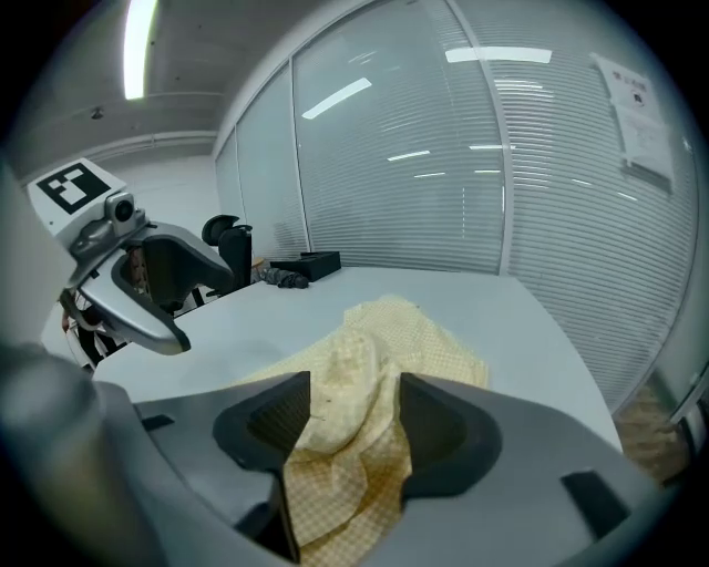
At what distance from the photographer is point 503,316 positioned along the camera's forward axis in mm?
280

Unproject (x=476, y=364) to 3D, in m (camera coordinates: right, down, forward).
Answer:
(0.163, 0.104, 0.183)

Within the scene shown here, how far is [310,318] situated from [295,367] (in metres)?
0.153

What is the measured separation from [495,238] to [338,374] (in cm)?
66.9

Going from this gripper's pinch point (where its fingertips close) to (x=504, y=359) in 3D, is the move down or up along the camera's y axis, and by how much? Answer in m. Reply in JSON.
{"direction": "down", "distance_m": 0.052}

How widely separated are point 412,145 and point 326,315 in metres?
0.710

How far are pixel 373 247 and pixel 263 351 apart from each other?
0.675 meters

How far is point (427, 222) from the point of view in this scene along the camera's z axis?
62.1 centimetres

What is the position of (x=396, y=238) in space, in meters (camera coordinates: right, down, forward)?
(0.184, -0.218, 0.725)

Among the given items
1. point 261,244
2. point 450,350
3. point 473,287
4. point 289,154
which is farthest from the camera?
point 261,244

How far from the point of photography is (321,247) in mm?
1016

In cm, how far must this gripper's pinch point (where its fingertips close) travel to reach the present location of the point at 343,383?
9.0

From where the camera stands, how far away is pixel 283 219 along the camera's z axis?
1.156 m

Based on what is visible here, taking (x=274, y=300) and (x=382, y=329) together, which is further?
(x=274, y=300)

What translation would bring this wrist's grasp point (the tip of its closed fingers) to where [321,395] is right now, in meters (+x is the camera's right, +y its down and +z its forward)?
(-0.029, 0.067, 0.057)

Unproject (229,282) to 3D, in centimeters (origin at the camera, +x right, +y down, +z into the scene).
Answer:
(-11.7, -0.4, 13.5)

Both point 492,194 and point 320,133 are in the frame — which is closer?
point 492,194

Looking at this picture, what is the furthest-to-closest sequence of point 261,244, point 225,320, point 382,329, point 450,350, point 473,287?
point 261,244
point 473,287
point 225,320
point 382,329
point 450,350

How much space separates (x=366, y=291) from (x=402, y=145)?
61.9cm

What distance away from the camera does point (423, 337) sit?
242 millimetres

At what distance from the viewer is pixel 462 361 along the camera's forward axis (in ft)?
0.627

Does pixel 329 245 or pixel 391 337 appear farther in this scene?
pixel 329 245

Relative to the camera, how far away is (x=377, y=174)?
2.166 ft

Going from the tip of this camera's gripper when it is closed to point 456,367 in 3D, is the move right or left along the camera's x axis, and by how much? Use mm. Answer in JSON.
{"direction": "right", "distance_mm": 138}

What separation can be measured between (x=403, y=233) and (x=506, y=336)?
57.0 cm

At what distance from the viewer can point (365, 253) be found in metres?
0.848

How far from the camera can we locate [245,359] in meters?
0.242
